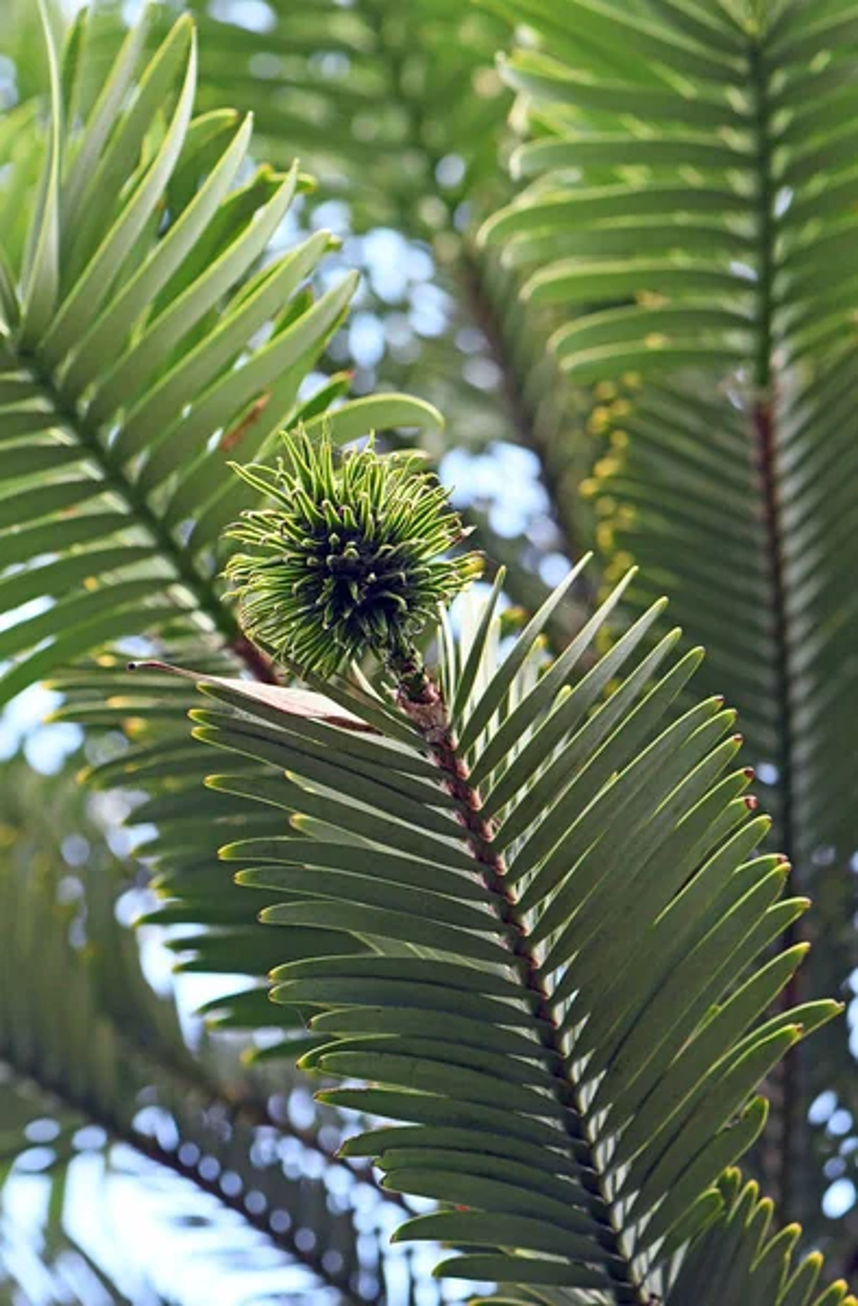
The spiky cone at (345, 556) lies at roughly 0.847m from the camera.
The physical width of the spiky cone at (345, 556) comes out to 0.078m.
